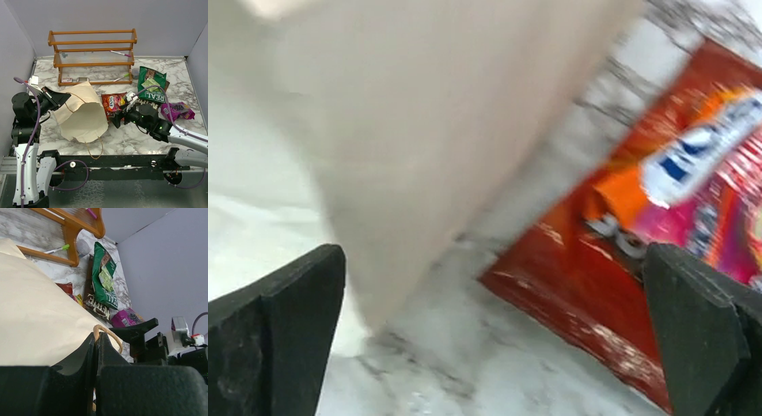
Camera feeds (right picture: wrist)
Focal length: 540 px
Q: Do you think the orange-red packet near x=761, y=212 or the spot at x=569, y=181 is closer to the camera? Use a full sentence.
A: Depth-wise, of the orange-red packet near x=761, y=212 and the spot at x=569, y=181, the nearer is the orange-red packet near x=761, y=212.
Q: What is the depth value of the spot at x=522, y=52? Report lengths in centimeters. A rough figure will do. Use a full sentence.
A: Along the camera's viewing axis, the spot at x=522, y=52 is 22 centimeters out.
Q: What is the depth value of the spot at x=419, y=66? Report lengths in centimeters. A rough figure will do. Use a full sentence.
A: The camera sees the spot at x=419, y=66 at a depth of 17 centimeters.
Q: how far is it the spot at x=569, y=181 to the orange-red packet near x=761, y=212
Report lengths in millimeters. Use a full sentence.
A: Measured in 3D, the distance from the spot at x=569, y=181 to the orange-red packet near x=761, y=212 is 130 millimeters.
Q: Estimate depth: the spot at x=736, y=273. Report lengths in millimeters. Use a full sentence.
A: From the viewpoint of this photo, the spot at x=736, y=273 is 234 millimeters away.
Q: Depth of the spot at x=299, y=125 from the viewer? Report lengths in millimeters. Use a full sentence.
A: The spot at x=299, y=125 lies at roughly 140 millimeters from the camera.
